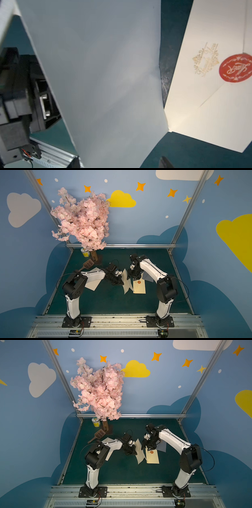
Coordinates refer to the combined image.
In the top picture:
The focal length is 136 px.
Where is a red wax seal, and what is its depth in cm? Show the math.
Pixel: (237, 67)
Opposite edges: (233, 55), (242, 81)
Apparent size = sqrt((242 - 233)^2 + (81 - 55)^2) = 28 px
Real size: about 2.9 cm
Depth = focal length * real size / apparent size = 136 * 2.9 / 28 = 14.1 cm
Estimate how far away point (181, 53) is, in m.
0.15
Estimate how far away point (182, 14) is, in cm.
13.8
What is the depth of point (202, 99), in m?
0.17
